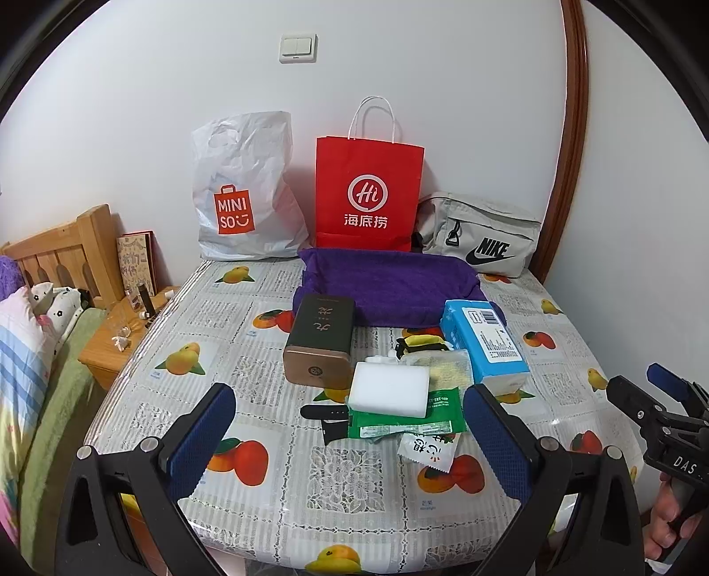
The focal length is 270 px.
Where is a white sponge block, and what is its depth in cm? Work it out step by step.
Position in the image: (382, 388)
Opposite edges: (351, 385), (427, 392)
Size in the image = sqrt((427 - 351)^2 + (392 - 385)^2) = 76 px
Physical size: about 7.9 cm
Distance = focal length * physical size / size in the image = 270 * 7.9 / 76 = 28.1 cm
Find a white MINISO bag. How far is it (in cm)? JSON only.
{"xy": [249, 216], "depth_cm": 49.4}
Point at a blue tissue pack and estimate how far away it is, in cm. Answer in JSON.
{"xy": [471, 324], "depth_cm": 37.6}
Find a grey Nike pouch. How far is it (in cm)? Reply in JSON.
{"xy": [496, 236], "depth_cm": 58.0}
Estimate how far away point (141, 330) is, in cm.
60.3
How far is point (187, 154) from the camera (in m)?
0.562
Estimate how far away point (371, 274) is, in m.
0.572
